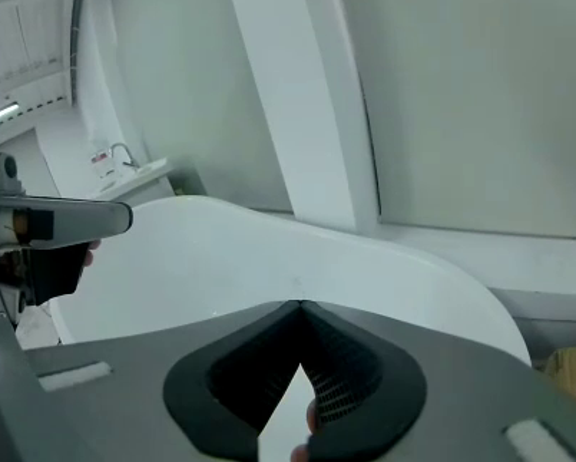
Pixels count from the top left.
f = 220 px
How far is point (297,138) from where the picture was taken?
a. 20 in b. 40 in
a. 20 in
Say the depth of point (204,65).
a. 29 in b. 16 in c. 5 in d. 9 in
a. 29 in
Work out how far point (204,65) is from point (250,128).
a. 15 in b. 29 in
a. 15 in
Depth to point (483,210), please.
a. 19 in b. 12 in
a. 19 in
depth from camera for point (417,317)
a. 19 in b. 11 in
a. 19 in
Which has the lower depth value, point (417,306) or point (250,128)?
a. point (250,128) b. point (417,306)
b. point (417,306)
